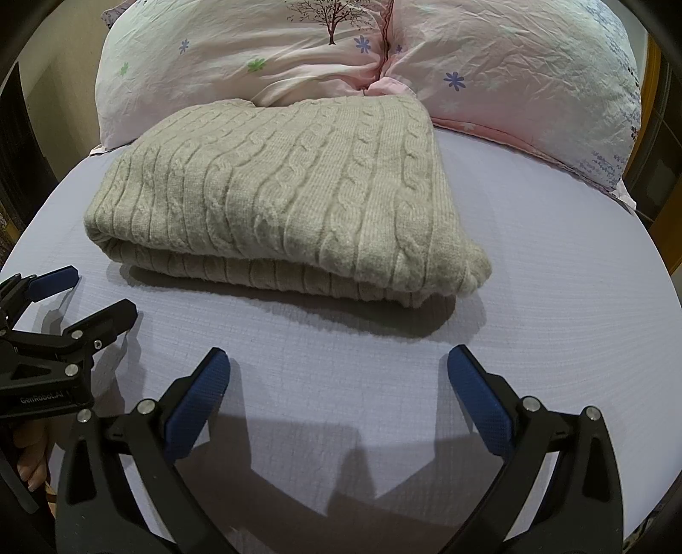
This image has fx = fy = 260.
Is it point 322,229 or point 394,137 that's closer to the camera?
point 322,229
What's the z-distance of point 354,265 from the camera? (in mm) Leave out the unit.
99
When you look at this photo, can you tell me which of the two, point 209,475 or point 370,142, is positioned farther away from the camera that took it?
point 370,142
